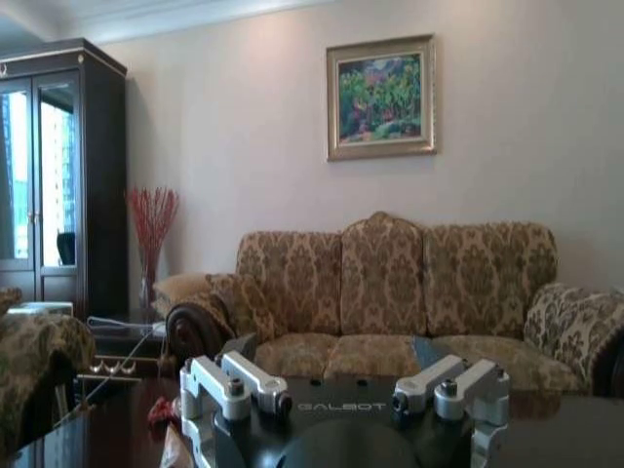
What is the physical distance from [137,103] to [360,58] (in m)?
1.91

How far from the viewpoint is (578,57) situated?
2.06 metres

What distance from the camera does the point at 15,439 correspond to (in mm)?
1061

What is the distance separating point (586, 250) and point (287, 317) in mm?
1953

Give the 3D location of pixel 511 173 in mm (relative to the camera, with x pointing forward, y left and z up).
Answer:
(2129, -1320, 327)

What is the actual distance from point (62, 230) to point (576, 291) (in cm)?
330.2

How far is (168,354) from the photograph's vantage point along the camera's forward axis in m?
1.63

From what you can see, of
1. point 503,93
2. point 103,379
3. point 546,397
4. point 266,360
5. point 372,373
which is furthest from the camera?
point 503,93

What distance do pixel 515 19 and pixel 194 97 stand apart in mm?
2428

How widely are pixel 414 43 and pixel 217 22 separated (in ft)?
5.15

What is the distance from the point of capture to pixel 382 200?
230.3 centimetres

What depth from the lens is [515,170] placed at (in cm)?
212.5

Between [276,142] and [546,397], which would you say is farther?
[276,142]

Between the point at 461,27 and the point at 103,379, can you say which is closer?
the point at 103,379

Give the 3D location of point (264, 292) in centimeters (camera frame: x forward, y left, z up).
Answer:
(209.9, 34.4, -27.6)

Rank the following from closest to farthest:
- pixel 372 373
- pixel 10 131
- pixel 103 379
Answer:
pixel 372 373, pixel 103 379, pixel 10 131

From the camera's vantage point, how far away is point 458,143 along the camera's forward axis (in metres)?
2.21

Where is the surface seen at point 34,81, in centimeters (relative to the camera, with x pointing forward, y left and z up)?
(237.0, 213.8, 88.5)

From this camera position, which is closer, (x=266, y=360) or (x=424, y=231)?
(x=266, y=360)

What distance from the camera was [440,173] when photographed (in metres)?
2.23

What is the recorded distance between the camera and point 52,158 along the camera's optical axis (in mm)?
2375

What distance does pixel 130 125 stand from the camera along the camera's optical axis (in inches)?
107.02

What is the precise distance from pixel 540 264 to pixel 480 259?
0.32m
